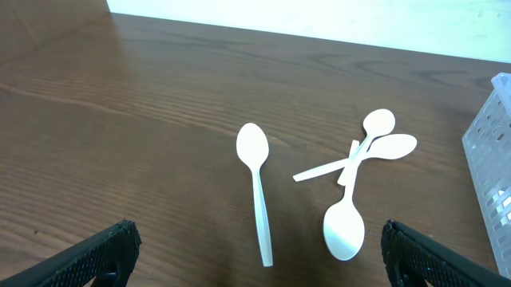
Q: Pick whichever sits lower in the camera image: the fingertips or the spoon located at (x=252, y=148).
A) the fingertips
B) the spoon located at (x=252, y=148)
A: A
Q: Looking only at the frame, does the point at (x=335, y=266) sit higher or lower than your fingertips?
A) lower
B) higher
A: A
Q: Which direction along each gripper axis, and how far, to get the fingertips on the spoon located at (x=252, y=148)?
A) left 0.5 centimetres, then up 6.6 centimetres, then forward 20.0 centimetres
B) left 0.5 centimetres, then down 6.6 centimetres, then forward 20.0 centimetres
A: B
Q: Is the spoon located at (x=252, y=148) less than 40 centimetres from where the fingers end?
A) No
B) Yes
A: B
